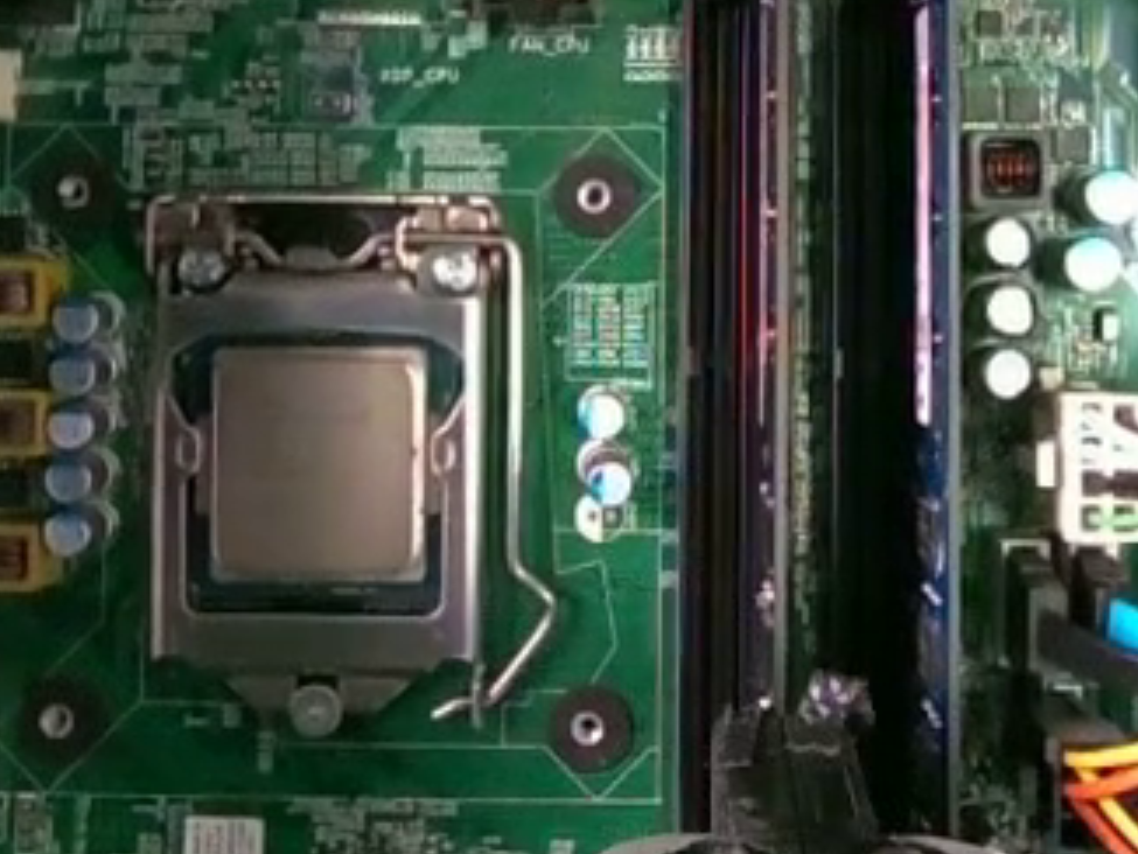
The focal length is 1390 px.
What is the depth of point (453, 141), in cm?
20.1
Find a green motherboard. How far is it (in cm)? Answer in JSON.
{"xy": [463, 68], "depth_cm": 20.2}
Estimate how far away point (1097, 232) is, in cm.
19.7
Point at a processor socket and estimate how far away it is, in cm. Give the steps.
Position in the image: (323, 470)
Opposite edges: (315, 348), (315, 586)
Size in the image = 586 - 348 = 238 px
Real size ~ 3.3 cm
Depth = focal length * real size / size in the image = 1390 * 3.3 / 238 = 19.3 cm
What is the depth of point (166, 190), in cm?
20.0
